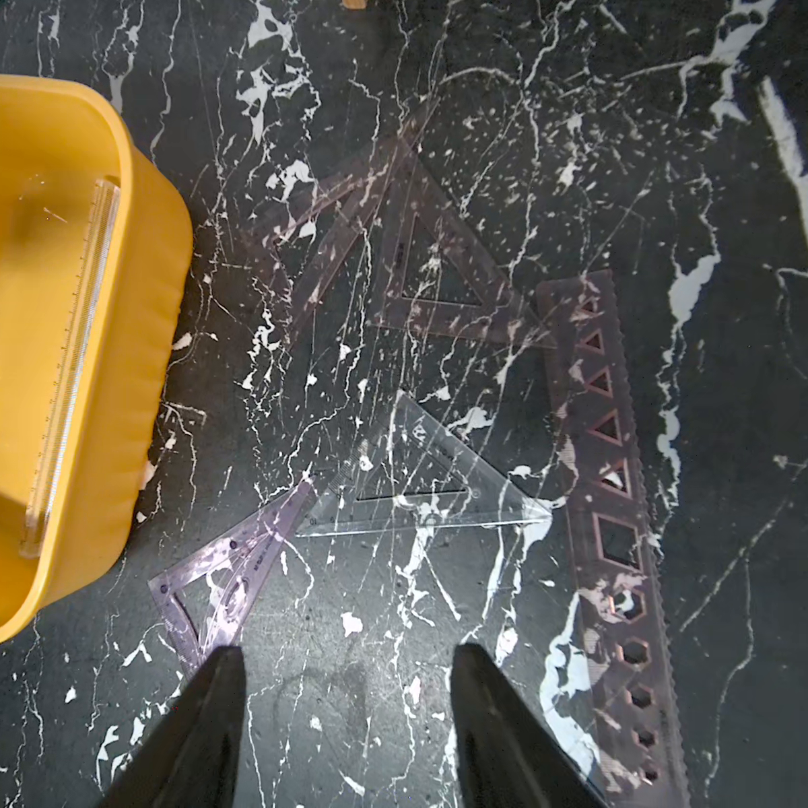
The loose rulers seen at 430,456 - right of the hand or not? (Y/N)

Y

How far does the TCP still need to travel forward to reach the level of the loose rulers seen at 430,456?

12.5 cm

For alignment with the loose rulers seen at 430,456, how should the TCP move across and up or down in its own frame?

right: 3.8 cm, then down: 2.9 cm

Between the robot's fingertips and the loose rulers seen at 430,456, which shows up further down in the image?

the robot's fingertips

